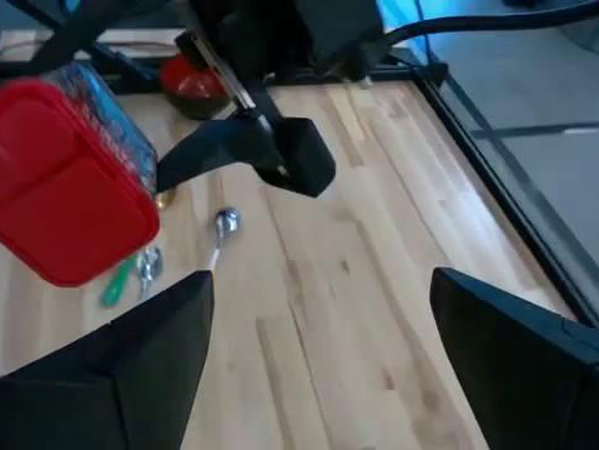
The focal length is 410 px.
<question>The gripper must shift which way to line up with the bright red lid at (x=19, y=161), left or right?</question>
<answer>The answer is left.</answer>
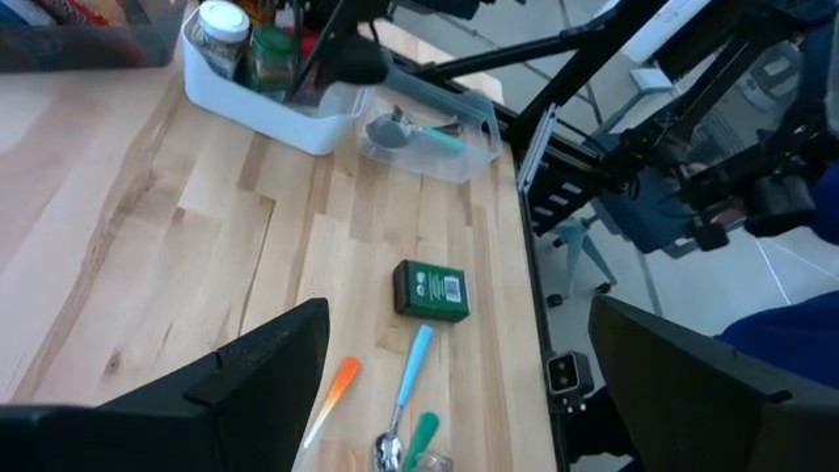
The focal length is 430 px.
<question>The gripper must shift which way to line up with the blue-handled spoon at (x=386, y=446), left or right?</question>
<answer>The answer is left.</answer>
